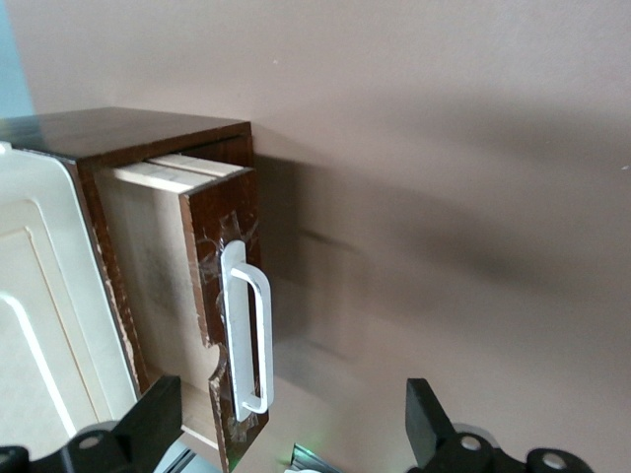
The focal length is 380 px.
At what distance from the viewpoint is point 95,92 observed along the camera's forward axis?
0.572 meters

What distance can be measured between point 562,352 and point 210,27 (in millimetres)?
507

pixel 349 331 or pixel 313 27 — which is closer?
pixel 313 27

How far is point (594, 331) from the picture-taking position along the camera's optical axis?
1.158 ft

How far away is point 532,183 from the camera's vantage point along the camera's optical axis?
1.081ft

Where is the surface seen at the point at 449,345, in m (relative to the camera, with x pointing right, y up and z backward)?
(0.150, -0.119, -0.438)

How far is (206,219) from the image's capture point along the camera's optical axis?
292 millimetres

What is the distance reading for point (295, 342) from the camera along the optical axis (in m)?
0.572

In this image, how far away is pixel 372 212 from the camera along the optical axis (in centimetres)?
41.9

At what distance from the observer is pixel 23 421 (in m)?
0.312

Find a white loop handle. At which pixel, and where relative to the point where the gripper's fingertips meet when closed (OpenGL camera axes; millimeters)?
[246, 340], offset (-56, -41, -198)

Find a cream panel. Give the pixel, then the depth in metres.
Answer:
(39, 296), 0.299 metres

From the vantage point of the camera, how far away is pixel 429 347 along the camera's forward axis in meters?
0.453

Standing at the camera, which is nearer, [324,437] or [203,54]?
[203,54]

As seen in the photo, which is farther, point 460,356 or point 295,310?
point 295,310

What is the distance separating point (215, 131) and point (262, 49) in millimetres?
101

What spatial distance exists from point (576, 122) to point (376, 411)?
435mm

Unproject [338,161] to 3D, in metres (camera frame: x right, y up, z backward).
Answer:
(0.022, 0.088, -0.414)

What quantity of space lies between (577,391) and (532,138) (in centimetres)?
26.0
